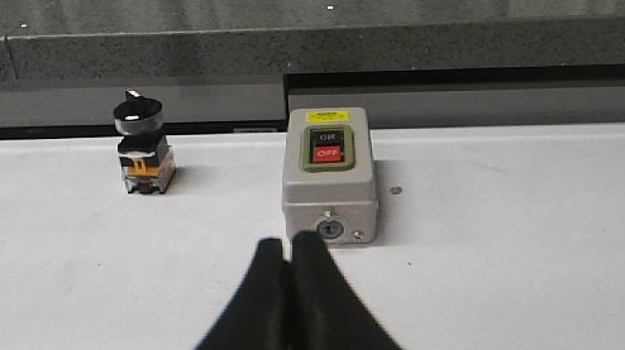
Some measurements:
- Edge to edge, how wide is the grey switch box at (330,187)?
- The physical width of the grey switch box at (330,187) comes out to 5.5 centimeters.
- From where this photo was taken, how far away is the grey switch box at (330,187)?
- The grey switch box at (330,187) appears at a camera distance of 37.4 centimeters.
